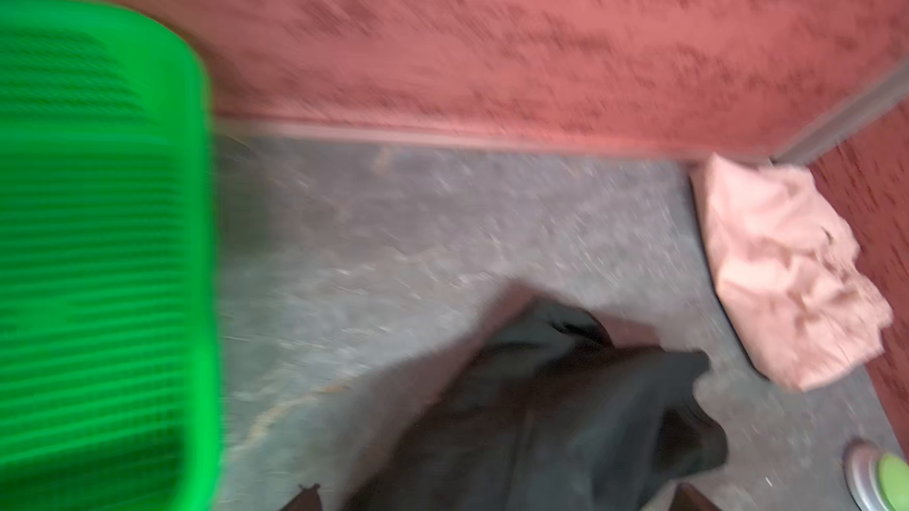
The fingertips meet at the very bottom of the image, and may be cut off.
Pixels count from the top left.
- How much farther forward along the tool axis is the green perforated plastic basket at (109, 351) than the fingertips? (in inches)
- 6.7 inches more.
- How far sideways must you move the gripper to be aligned with the green perforated plastic basket at (109, 351)? (in inches)
- I'd say 11.6 inches left.
